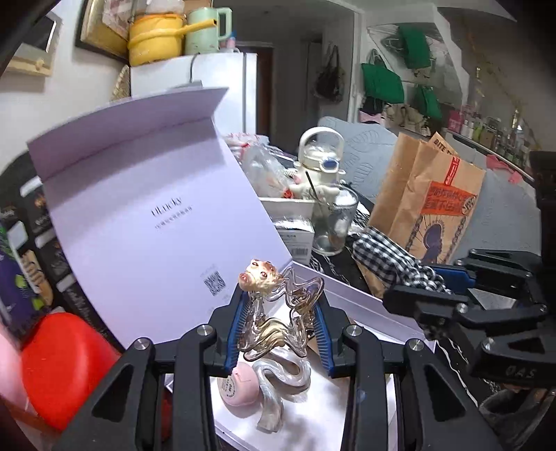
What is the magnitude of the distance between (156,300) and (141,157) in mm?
140

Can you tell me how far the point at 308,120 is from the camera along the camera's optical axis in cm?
264.7

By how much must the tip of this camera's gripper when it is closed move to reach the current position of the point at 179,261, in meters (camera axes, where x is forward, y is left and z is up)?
(0.053, 0.091, 0.010)

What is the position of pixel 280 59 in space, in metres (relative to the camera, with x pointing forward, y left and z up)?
(2.596, -0.064, 2.861)

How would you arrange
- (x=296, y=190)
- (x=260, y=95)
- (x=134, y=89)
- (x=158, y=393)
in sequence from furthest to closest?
(x=260, y=95) > (x=134, y=89) > (x=296, y=190) > (x=158, y=393)

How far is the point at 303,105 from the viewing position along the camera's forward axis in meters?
2.62

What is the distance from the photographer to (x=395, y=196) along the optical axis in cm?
24.2

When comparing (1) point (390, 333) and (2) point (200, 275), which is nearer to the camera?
(2) point (200, 275)

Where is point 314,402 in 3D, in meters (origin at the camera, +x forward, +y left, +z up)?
(0.179, -0.041, -0.186)

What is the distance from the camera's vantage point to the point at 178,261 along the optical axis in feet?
0.60

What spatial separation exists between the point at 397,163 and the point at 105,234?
1.068ft

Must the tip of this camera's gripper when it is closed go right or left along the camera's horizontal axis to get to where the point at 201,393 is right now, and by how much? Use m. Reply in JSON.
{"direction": "left", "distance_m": 0.022}

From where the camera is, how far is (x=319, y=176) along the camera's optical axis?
39.8 centimetres

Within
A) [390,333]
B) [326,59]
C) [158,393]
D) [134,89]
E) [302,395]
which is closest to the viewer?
[158,393]

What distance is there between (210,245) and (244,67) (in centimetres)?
80.6

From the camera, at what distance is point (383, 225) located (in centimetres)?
27.2

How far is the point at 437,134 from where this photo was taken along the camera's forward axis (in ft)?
0.66

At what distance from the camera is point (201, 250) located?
0.20m

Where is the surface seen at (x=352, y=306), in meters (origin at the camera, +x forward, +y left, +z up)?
(0.259, -0.100, -0.095)

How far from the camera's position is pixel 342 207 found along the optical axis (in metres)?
0.35

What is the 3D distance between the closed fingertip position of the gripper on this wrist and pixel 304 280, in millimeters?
165

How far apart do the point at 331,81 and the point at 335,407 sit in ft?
7.46

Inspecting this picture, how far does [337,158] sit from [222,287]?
334 millimetres

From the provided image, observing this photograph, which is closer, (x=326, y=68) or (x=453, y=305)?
(x=453, y=305)

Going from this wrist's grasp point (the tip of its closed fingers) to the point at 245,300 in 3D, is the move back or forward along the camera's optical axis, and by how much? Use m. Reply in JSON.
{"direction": "back", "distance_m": 0.032}

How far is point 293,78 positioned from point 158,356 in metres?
3.47

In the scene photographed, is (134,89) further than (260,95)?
No
